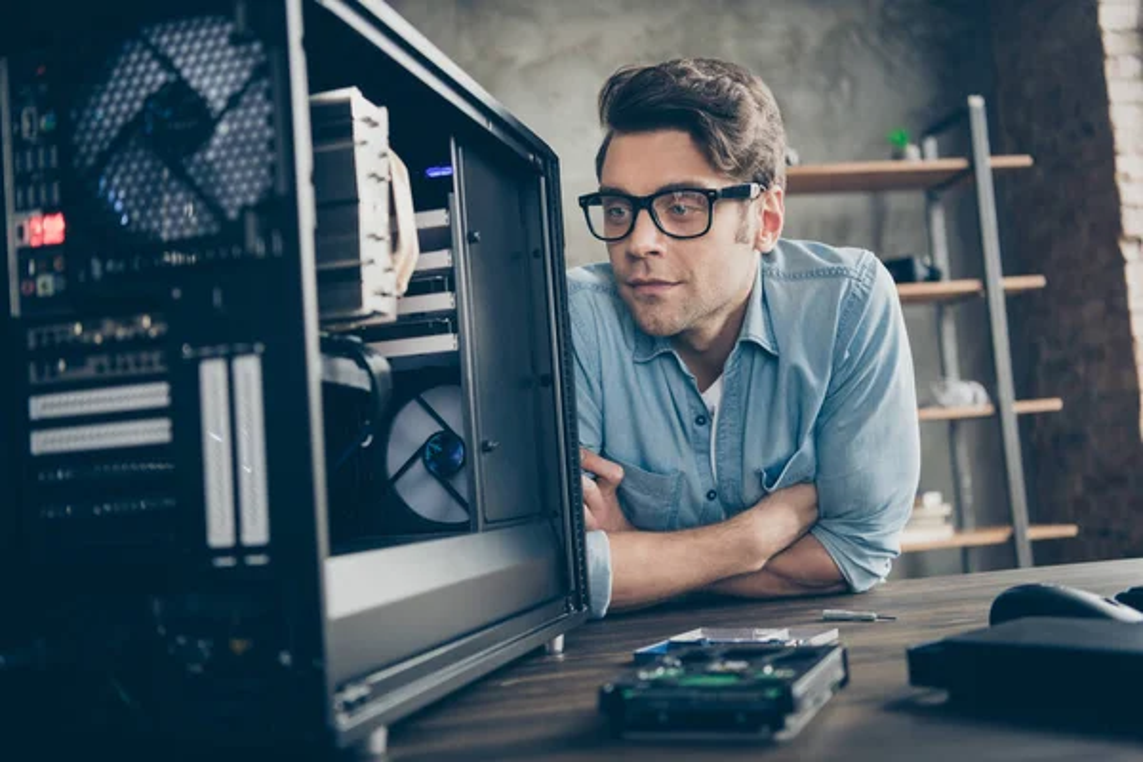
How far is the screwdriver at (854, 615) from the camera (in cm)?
91.5
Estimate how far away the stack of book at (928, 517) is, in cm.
318.0
